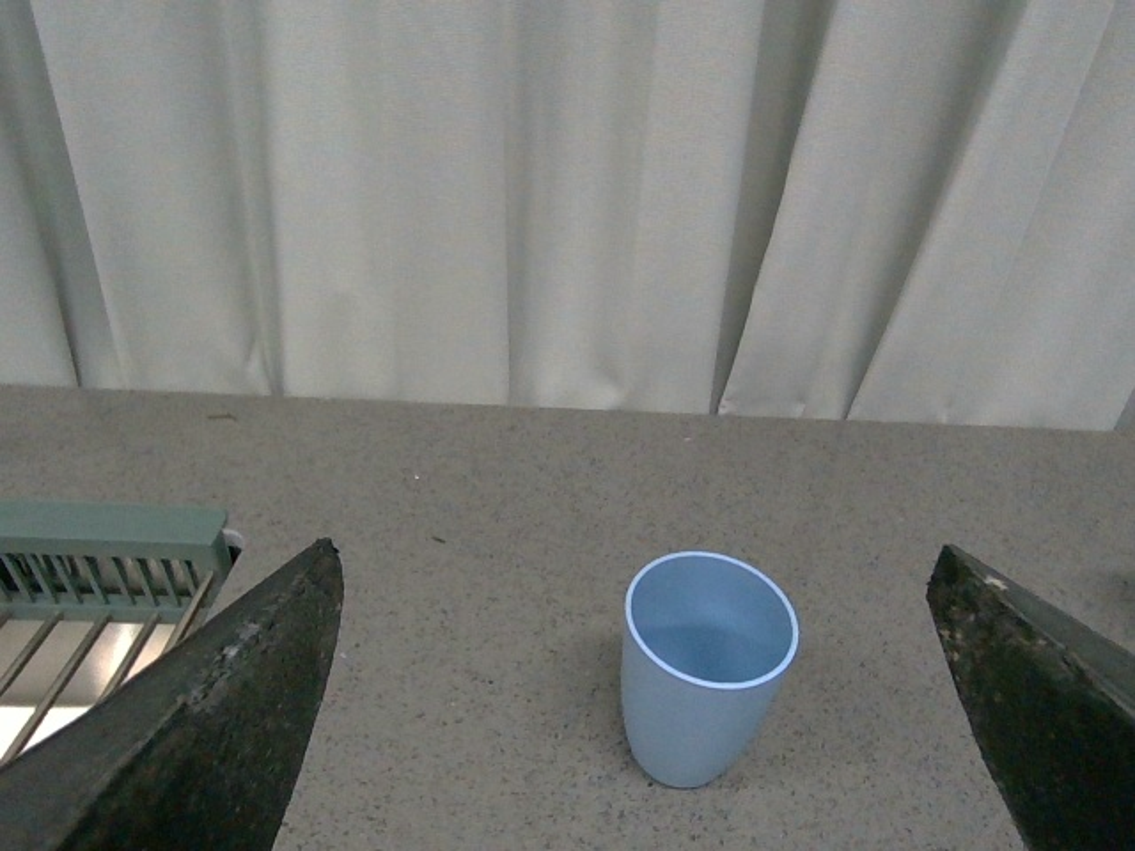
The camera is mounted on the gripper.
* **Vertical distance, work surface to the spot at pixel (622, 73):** 29 centimetres
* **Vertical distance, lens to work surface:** 35 centimetres
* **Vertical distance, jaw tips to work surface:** 27 centimetres
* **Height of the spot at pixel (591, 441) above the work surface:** 0 centimetres
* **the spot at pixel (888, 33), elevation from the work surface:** 32 centimetres
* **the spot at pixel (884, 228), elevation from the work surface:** 18 centimetres
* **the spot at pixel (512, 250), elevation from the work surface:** 15 centimetres
